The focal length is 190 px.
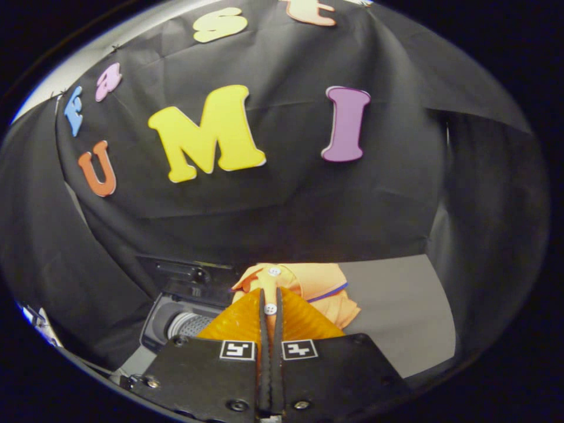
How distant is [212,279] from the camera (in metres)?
0.41

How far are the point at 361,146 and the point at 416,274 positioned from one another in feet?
1.50

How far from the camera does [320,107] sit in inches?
18.59

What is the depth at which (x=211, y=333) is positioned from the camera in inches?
2.84

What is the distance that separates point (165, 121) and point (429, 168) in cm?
88.9

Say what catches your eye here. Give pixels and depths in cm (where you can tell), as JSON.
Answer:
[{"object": "grey table", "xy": [403, 311], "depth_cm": 19.9}, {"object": "perforated metal drum", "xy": [189, 325], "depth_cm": 48.5}, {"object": "orange shirt", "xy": [321, 284]}]

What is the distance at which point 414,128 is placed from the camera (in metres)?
0.43

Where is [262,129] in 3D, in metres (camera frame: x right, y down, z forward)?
(-0.056, -0.279, 0.510)

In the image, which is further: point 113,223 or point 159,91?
point 113,223

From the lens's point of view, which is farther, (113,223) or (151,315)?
(113,223)

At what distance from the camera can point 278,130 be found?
513mm

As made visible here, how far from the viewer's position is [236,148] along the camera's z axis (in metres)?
0.54

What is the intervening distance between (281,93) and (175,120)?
0.35 metres

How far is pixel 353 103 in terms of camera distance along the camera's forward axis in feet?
1.48

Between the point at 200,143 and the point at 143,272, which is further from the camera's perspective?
the point at 143,272

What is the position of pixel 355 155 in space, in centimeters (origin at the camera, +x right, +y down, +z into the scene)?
(23.9, -20.7, 55.2)

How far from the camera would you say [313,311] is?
101 mm

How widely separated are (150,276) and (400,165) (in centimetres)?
90.4
